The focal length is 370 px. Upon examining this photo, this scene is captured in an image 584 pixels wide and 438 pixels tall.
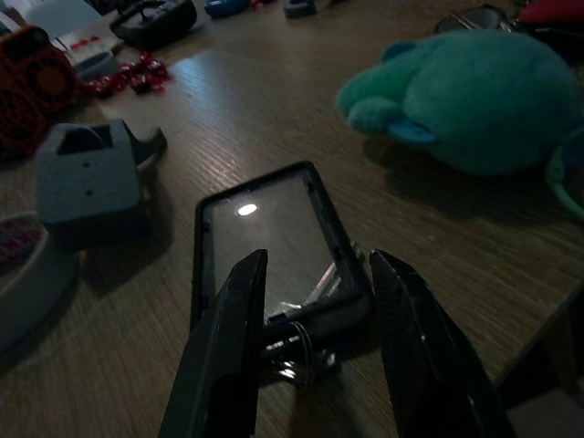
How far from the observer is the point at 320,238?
6.17 inches

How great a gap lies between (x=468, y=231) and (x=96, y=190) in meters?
0.172

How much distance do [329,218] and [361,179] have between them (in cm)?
2.9

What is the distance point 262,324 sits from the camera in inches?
3.51

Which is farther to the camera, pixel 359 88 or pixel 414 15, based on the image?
pixel 414 15

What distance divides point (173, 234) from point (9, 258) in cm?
11.8

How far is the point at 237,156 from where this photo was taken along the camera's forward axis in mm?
226

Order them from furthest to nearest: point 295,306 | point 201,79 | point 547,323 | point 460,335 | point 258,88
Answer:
point 201,79, point 258,88, point 295,306, point 547,323, point 460,335

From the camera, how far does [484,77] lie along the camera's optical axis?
0.414 feet

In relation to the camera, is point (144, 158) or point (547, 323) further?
point (144, 158)

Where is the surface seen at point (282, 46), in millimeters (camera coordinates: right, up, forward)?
(-10, 167, 343)

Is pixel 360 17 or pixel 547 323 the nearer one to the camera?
pixel 547 323

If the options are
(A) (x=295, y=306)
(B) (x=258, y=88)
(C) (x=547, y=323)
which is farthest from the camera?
(B) (x=258, y=88)

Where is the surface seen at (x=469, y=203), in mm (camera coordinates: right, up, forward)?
(72, 7, 146)

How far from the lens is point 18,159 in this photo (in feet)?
1.144

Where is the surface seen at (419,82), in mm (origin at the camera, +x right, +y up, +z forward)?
(50, 55, 142)

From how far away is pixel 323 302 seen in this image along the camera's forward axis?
131 millimetres

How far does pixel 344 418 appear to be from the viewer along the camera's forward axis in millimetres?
106

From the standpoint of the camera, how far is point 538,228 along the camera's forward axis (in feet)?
0.423

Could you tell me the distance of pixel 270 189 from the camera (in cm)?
19.2

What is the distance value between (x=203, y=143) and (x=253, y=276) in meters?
0.182

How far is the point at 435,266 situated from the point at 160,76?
1.230 feet

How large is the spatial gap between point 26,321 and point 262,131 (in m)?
0.166
